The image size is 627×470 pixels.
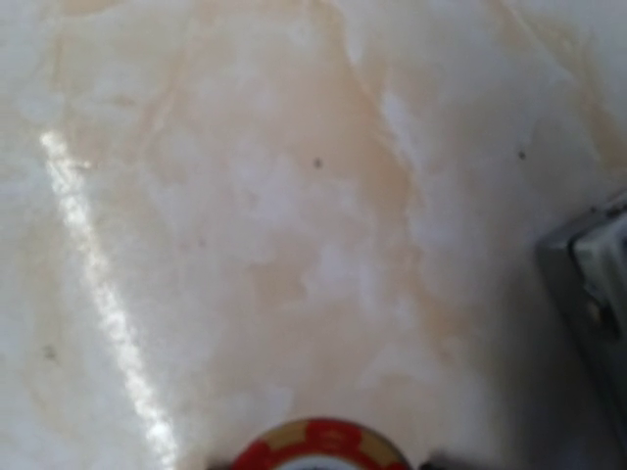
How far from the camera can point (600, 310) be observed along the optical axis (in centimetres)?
7.9

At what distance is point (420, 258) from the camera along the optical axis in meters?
0.098

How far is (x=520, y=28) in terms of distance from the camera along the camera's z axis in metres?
0.100

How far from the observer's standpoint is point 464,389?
97 mm

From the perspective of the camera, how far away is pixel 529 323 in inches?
3.82

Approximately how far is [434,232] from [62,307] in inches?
3.07

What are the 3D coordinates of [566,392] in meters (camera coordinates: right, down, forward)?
(0.055, 0.033, 0.096)

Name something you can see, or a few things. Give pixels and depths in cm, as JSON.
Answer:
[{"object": "red chip", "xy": [318, 446], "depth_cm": 9.3}]

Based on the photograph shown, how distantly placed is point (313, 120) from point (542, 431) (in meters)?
0.081

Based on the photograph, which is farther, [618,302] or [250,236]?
[250,236]

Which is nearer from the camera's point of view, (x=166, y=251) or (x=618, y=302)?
(x=618, y=302)

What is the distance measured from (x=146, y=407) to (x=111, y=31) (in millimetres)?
80

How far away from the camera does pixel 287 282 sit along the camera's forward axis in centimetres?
9.8

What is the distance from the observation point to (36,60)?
0.326ft

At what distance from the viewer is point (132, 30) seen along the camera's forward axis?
0.327ft

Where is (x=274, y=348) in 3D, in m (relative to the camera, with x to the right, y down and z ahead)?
(-0.007, 0.022, 0.097)

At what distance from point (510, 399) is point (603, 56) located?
0.079 metres
